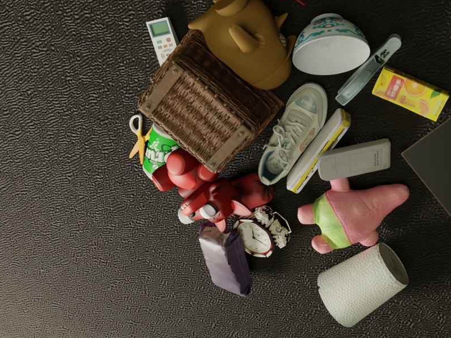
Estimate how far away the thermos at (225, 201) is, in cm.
118.0
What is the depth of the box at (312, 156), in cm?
108.4
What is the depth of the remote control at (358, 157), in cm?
105.9
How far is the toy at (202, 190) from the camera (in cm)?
107.8
